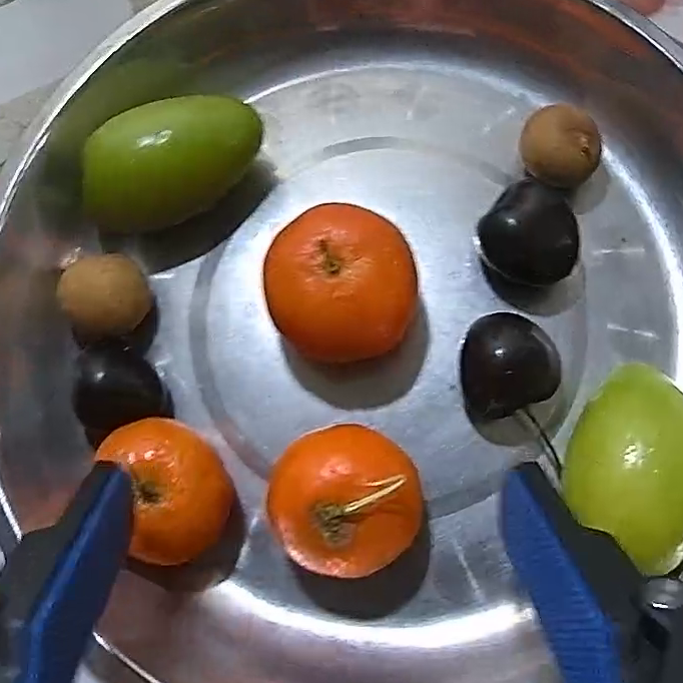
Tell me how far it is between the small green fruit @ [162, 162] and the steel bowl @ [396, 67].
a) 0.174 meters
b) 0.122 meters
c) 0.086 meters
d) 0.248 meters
c)
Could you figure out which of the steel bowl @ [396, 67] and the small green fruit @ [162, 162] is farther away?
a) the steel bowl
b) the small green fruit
a)
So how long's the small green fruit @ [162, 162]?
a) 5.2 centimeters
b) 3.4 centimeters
a)
